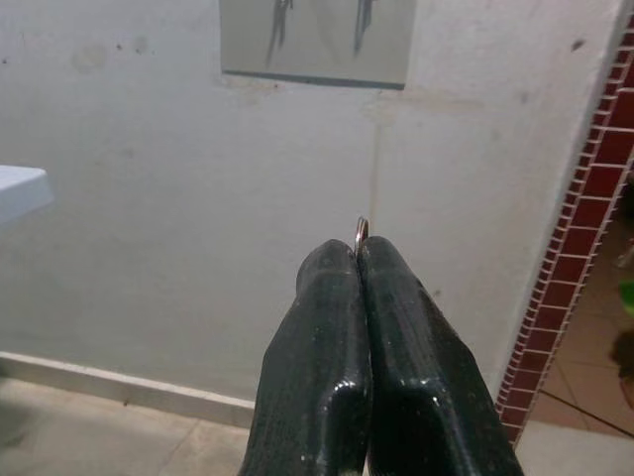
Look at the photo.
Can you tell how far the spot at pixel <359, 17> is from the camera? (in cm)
About 61.0 centimetres from the camera.
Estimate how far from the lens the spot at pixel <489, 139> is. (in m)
It's 0.656 metres away.
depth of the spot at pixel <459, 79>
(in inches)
The camera is 24.7 inches from the spot at pixel <459, 79>.
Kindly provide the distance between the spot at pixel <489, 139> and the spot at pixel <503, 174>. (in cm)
About 6.5 centimetres apart.
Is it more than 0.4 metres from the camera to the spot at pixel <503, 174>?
yes
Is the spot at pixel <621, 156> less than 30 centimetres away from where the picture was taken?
no
